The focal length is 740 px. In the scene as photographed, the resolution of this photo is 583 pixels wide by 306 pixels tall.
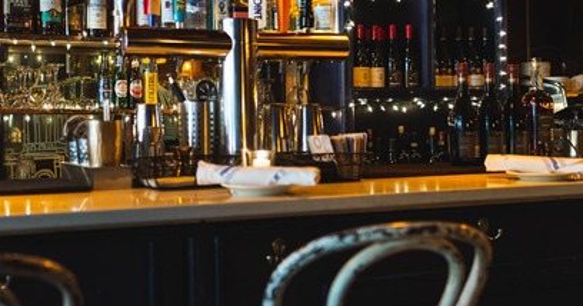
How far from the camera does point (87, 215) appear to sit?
50.0 inches

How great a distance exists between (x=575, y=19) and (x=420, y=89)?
1424 mm

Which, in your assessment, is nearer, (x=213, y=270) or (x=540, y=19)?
(x=213, y=270)

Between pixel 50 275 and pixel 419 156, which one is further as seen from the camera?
pixel 419 156

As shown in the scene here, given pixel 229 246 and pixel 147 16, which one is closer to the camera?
pixel 229 246

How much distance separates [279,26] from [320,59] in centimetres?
15

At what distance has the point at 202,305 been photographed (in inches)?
57.0

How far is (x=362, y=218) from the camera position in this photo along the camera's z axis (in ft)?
5.30

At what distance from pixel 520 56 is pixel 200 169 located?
3.22 metres

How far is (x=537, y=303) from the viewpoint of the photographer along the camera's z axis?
191cm

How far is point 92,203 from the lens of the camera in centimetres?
140

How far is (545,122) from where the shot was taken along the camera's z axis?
8.81ft

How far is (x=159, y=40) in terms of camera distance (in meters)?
1.76

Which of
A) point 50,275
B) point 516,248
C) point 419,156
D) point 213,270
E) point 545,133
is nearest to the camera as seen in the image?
point 50,275

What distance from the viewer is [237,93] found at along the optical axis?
1.88 m

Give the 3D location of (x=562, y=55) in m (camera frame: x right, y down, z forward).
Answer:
(1.59, -0.59, 4.57)

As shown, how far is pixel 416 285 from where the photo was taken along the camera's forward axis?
5.59 ft

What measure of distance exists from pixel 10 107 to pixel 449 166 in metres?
1.77

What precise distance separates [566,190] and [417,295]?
0.44 m

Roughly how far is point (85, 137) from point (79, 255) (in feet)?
1.56

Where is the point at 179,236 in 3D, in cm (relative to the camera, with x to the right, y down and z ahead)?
(-22, 16, 141)

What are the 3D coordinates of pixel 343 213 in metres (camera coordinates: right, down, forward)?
(0.11, 0.12, 1.58)

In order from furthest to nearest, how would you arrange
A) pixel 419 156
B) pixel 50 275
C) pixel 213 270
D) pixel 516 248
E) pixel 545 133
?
pixel 419 156
pixel 545 133
pixel 516 248
pixel 213 270
pixel 50 275
